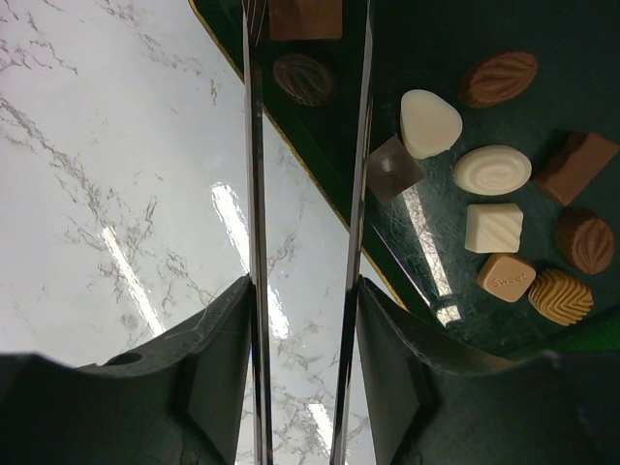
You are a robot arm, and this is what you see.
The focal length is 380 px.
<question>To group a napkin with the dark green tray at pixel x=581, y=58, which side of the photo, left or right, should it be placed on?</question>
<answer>right</answer>
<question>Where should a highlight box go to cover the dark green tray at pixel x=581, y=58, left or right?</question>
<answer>right</answer>
